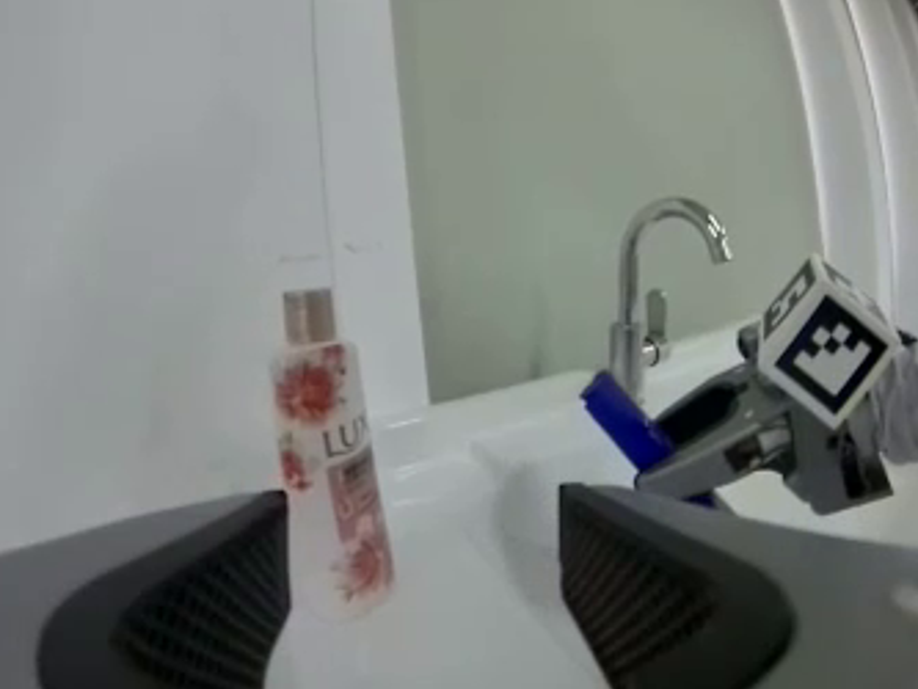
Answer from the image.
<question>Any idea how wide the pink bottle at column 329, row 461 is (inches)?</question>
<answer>2.2 in</answer>
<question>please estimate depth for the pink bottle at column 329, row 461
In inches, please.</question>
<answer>8.8 in</answer>
